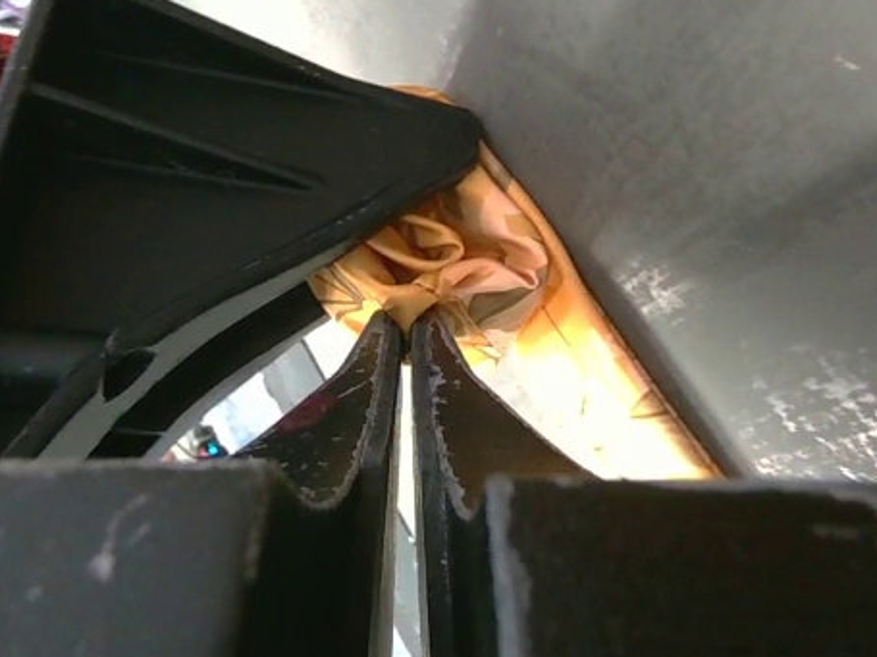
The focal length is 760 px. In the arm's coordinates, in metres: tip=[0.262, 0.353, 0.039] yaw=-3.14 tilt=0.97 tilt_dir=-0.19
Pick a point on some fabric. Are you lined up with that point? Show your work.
Fabric: at (477, 253)
Spot straight below the gripper: (520, 273)
Offset right in the image ≈ 0.000 m
Offset up in the image ≈ 0.013 m
Image right, in the arm's axes = (cos(yaw), sin(yaw)) = (cos(-3.14), sin(-3.14)) = (-1.000, -0.002)
Image up, in the arm's axes = (-sin(yaw), cos(yaw)) = (0.002, -1.000)
Move = offset right · image right + offset up · image up = 0.000 · (-1.000, -0.002) + 0.013 · (0.002, -1.000) = (0.000, -0.013) m
Target = tip + move = (0.262, 0.353) + (0.000, -0.013) = (0.262, 0.340) m
Distance to move = √(0.000² + (-0.013)²) = 0.013 m
Lined up (within 0.02 m)? 0.013 < 0.02, so yes
